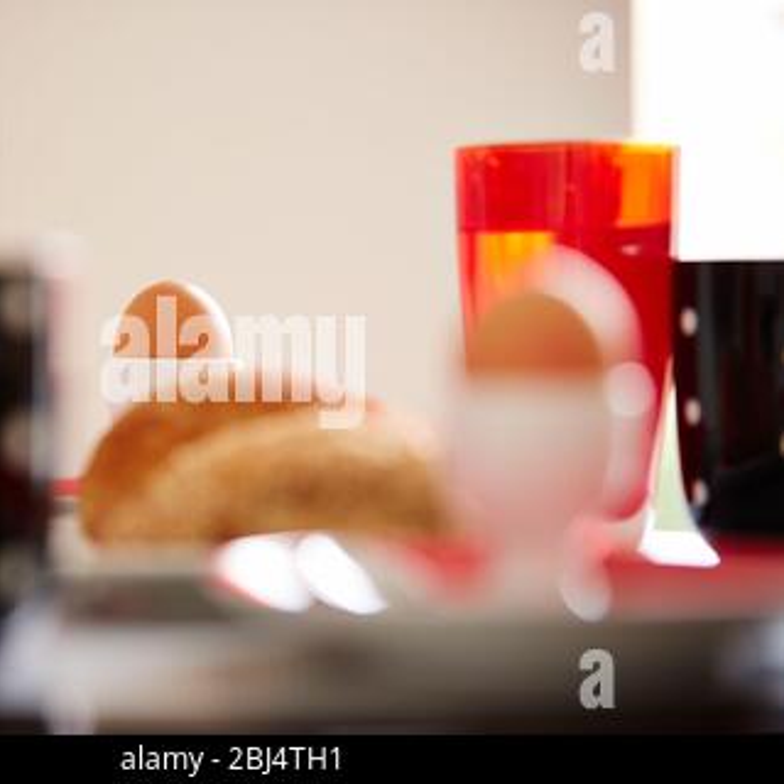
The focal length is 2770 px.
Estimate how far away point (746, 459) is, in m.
1.009
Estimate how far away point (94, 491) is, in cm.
103.4
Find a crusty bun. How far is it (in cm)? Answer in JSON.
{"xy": [256, 474], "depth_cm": 89.1}
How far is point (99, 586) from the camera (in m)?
0.834
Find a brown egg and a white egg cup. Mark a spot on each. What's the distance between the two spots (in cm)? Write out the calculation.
Brown egg: at (535, 339), depth ≈ 74.5 cm
White egg cup: at (530, 478), depth ≈ 74.7 cm
Difference across the image ≈ 3.8 cm
Depth difference = 74.7 − 74.5 = 0.2 cm
Straight-line distance = √(difference across the image² + depth difference²) = √(3.8² + 0.2²) = 3.8 cm
